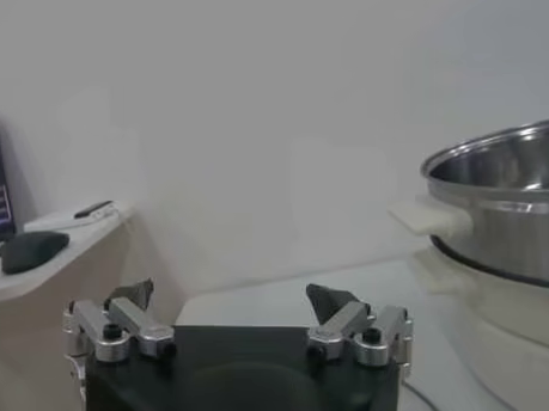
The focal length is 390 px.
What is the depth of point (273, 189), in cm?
71.3
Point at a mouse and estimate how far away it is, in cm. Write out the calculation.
Location: (31, 247)
Edges: (1, 260), (68, 236)
Apparent size = sqrt((68 - 1)**2 + (260 - 236)**2) = 71 px
Actual size ~ 9.1 cm
Distance = focal length * actual size / apparent size = 390 * 9.1 / 71 = 50.0 cm
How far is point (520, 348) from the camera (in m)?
0.33
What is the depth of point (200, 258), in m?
0.77
